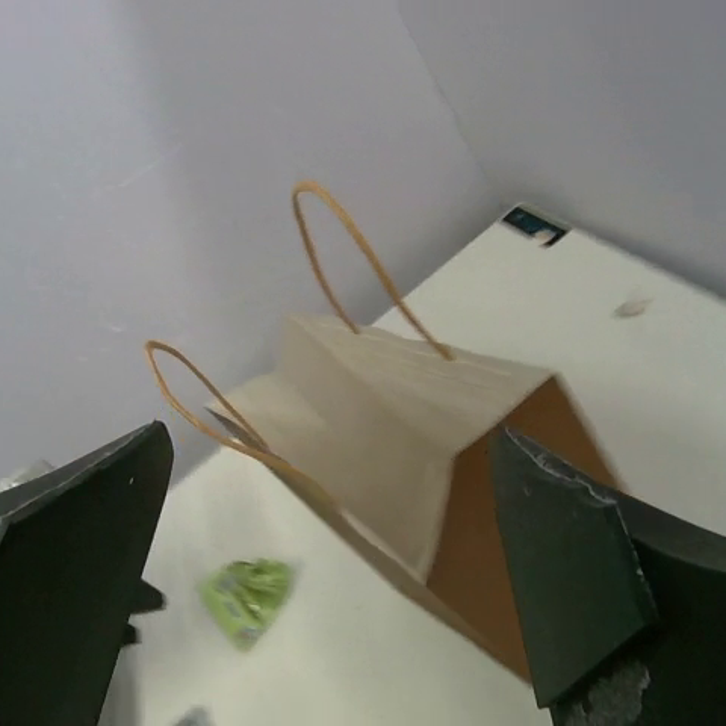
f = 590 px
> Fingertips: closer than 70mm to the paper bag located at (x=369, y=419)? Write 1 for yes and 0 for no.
0
